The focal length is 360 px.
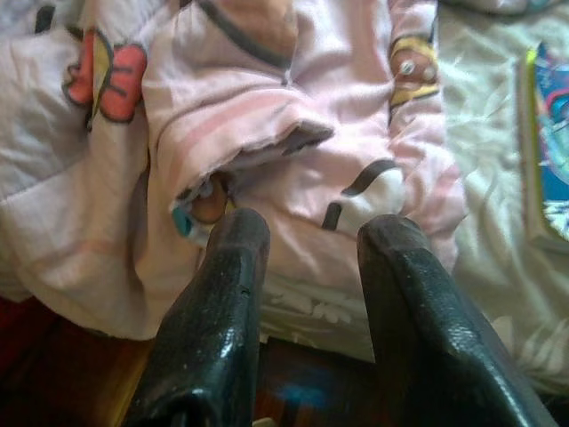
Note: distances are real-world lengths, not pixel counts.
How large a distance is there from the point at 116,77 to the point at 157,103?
0.037 metres

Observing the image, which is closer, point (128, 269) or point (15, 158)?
point (15, 158)

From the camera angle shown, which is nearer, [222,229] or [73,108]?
[222,229]

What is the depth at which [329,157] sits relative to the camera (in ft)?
0.787

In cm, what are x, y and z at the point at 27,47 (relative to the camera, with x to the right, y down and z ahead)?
(-16.1, -10.5, 22.2)

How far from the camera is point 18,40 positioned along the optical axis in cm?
22.5

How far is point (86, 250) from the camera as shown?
0.780 feet

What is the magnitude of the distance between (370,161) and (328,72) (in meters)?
0.088

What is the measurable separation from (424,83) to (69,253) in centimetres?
29.6

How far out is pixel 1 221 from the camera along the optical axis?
0.223 m

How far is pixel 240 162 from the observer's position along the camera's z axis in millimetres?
208

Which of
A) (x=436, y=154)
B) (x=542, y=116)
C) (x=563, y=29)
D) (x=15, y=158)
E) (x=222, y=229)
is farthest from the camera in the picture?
(x=563, y=29)

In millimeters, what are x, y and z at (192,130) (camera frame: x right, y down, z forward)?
(-53, -48, 203)

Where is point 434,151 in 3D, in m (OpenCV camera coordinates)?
(0.106, -0.045, 0.253)

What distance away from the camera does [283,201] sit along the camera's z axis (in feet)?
0.776

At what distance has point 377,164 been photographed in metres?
0.241

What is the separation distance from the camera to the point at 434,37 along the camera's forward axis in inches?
12.06

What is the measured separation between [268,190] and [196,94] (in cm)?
7.4

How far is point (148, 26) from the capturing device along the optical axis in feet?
0.773

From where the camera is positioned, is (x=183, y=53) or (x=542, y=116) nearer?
(x=183, y=53)

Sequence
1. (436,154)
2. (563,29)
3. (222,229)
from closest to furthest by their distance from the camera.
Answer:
1. (222,229)
2. (436,154)
3. (563,29)

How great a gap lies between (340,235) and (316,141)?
0.210 feet

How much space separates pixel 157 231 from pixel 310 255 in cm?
10.3
